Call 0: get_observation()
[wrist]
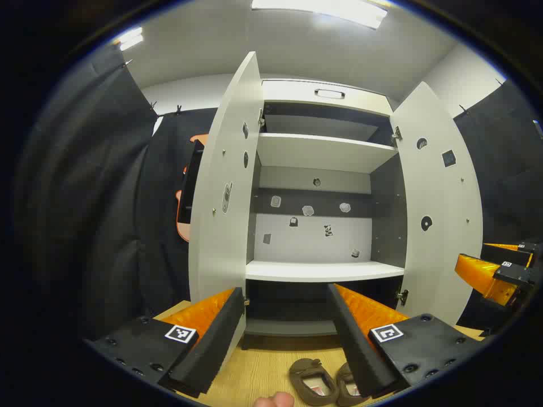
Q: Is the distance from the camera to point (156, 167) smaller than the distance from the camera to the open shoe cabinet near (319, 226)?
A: No.
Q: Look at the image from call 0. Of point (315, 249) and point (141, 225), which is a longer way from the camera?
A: Looks like point (141, 225).
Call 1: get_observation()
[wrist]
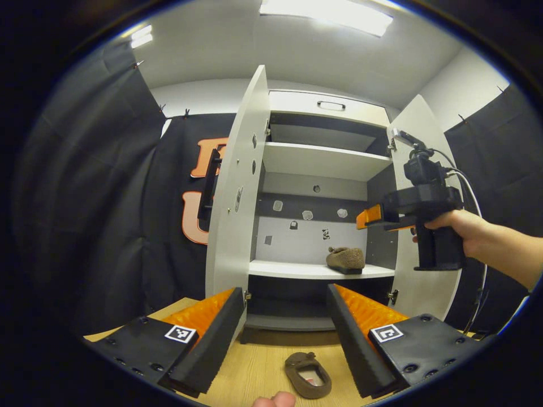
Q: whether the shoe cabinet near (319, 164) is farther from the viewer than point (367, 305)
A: Yes.
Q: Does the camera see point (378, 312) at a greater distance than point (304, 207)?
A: No.
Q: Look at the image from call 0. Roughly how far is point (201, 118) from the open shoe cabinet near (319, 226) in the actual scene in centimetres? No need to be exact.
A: They're about 111 cm apart.
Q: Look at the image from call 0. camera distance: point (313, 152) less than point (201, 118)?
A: Yes.
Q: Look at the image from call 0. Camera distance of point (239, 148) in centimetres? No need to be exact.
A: The depth is 34 cm.
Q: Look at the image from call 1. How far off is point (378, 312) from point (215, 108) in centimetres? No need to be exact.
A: It comes to 164 cm.
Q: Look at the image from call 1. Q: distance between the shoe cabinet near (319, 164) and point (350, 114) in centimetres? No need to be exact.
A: Straight line: 27 cm.
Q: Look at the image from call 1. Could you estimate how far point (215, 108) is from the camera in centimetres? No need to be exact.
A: That's 128 cm.
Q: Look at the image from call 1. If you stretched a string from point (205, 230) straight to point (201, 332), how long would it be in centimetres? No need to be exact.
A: Around 88 cm, point to point.
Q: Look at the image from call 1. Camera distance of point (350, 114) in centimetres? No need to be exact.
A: It's roughly 59 cm from the lens.
